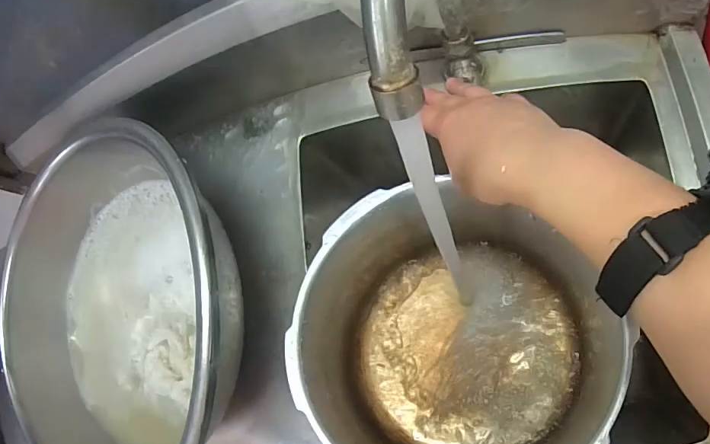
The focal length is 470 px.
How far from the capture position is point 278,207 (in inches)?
18.59

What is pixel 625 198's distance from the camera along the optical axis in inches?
7.68

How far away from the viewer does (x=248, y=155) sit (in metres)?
0.499

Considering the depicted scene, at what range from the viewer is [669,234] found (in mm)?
172

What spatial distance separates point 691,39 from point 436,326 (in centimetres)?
39.4

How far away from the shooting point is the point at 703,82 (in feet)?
1.116

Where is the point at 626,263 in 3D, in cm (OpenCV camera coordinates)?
(12.3, 1.6, 18.8)

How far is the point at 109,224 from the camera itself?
0.510 m

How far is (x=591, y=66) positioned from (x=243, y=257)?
1.291ft

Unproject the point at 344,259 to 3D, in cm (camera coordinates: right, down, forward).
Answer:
(-0.8, 2.9, 36.1)

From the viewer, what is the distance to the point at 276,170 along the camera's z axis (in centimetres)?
48.1

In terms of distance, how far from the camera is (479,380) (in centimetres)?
41.1

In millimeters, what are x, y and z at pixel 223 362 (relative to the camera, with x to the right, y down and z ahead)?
(-120, 116, 390)

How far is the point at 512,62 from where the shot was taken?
42.3 cm
